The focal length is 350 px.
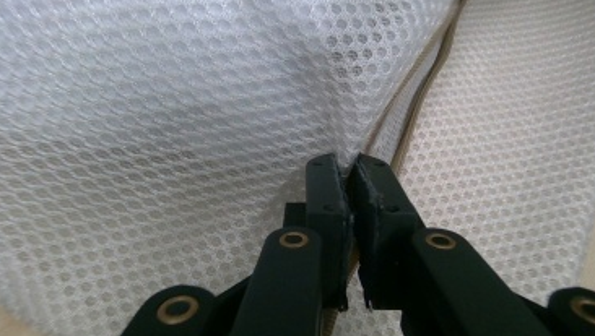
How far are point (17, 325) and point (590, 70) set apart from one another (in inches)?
8.91

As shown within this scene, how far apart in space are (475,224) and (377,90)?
0.060 meters

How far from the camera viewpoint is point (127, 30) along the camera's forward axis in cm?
10.0

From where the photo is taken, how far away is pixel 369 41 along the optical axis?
98 millimetres

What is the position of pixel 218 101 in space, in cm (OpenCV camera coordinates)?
(-2.3, -1.9, 10.3)

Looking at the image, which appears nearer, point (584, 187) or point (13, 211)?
point (13, 211)

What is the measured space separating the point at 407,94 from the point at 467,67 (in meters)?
0.032

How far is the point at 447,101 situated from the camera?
5.35 inches

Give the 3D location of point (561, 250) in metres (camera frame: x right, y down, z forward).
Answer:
(0.090, 0.028, 0.115)

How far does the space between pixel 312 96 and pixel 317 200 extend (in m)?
0.036

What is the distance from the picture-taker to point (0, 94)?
9.9cm

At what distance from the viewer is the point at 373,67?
9.8 cm

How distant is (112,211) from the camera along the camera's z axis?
0.334ft

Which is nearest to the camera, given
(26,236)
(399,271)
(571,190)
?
(399,271)

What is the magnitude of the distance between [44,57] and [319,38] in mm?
77

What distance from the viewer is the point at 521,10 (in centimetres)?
15.3

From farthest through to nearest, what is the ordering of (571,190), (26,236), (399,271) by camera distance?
(571,190), (26,236), (399,271)

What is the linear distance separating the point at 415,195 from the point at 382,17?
0.190ft

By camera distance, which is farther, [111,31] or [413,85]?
[413,85]

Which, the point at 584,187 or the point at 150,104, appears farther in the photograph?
the point at 584,187

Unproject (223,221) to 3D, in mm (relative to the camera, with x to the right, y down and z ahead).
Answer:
(-21, 16, 104)

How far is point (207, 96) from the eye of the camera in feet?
0.337

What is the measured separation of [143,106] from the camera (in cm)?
10.3
